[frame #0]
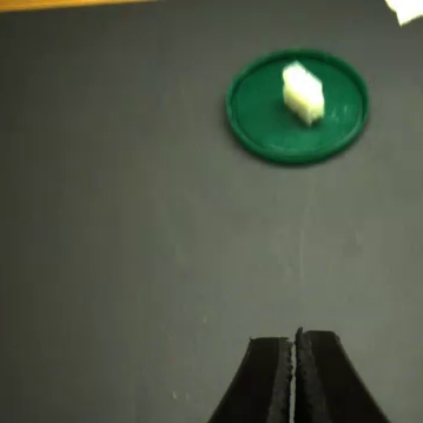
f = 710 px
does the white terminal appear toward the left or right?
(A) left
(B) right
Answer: B
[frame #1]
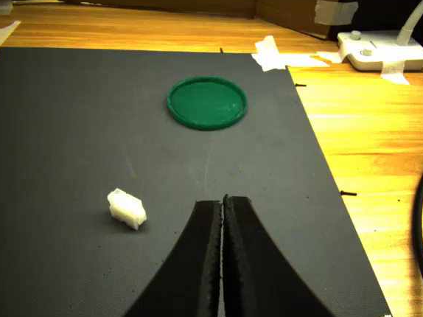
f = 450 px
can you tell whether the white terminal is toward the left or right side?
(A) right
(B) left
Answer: B
